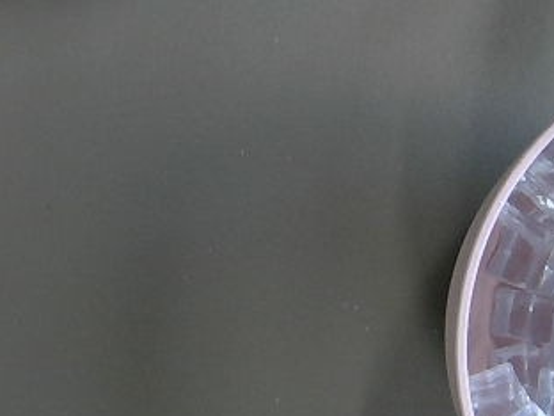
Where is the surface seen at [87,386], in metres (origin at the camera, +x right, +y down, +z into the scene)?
(-0.082, 0.077, 0.346)

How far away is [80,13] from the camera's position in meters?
0.354

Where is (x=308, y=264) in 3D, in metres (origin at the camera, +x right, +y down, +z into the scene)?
(0.013, 0.024, 0.358)

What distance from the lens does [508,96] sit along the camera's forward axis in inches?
14.58

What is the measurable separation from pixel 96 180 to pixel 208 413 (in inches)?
4.41

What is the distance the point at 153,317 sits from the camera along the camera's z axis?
1.151 ft

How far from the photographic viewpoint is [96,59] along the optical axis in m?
0.354

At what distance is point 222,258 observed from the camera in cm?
35.5

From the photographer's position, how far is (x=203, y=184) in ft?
1.167

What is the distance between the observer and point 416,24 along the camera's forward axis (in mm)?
368

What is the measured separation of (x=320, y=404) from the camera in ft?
1.167

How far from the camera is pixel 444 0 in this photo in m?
0.370

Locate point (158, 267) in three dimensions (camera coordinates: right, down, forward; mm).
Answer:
(-51, 26, 352)

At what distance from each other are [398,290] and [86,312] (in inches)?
5.34

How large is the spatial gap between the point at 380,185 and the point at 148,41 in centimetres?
11.9

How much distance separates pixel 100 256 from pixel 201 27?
10.9 centimetres

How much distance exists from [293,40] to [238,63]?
2.6cm
